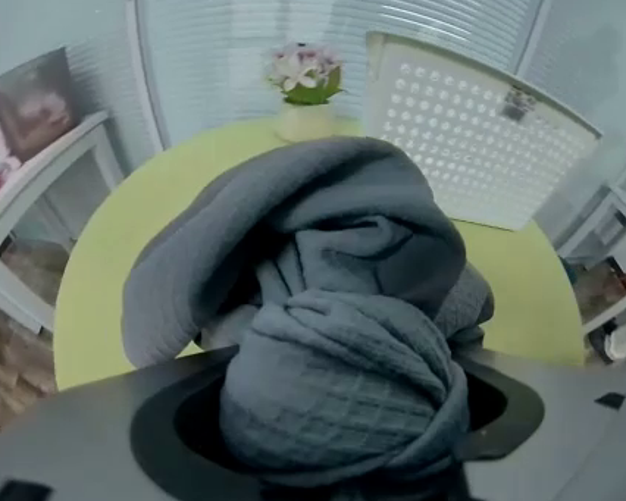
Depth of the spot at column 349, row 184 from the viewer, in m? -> 0.080 metres
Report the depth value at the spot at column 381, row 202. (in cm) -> 7.4 centimetres
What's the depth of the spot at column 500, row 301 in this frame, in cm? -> 22.2 centimetres
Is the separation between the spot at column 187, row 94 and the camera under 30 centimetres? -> no
